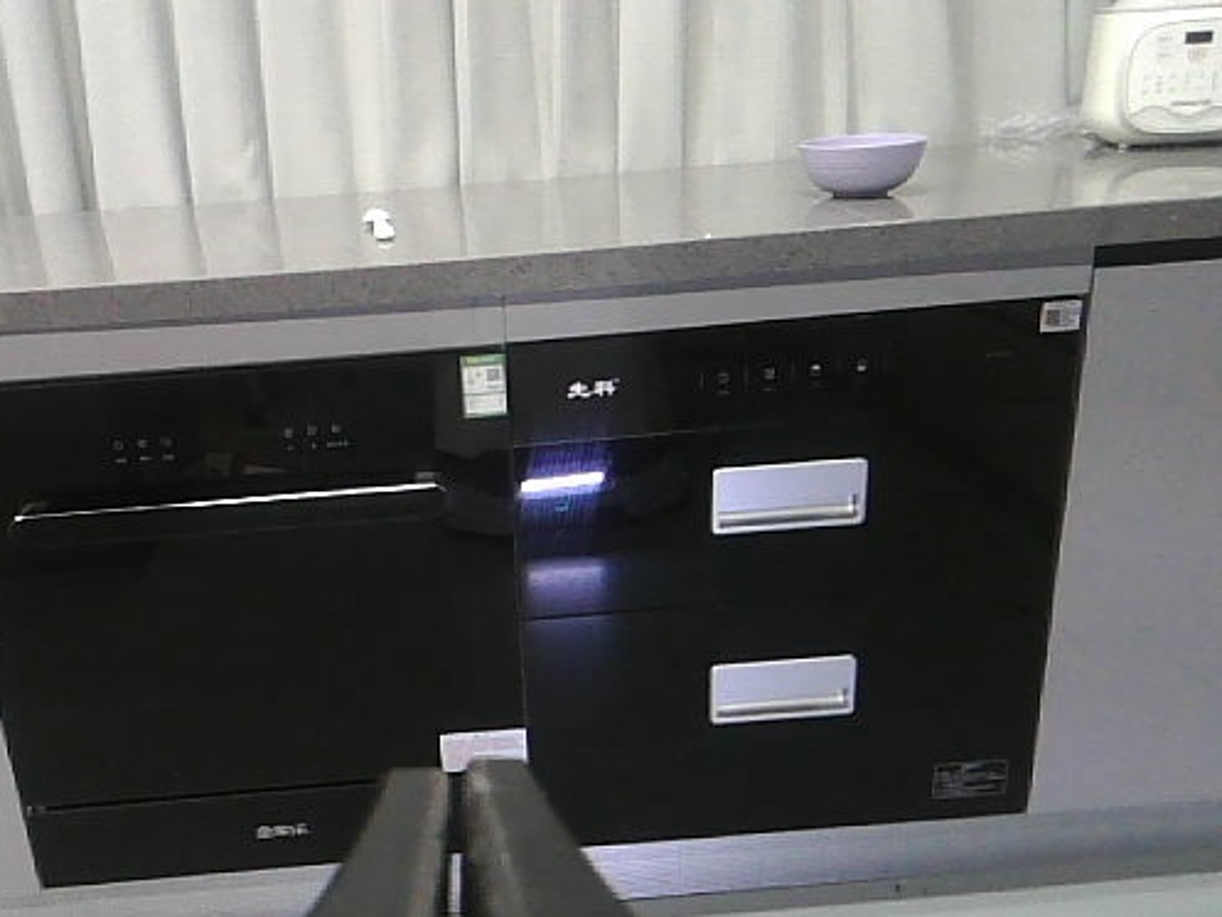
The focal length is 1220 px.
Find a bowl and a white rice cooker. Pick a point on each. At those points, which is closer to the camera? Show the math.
Bowl: at (864, 163), depth ≈ 128.5 cm
White rice cooker: at (1176, 70), depth ≈ 147.7 cm
Compare the depths: 128.5 < 147.7
Closer: bowl
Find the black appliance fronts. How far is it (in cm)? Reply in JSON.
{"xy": [254, 615], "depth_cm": 131.7}
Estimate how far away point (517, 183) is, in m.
1.730
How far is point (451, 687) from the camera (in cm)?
136.7
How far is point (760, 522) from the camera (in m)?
1.304
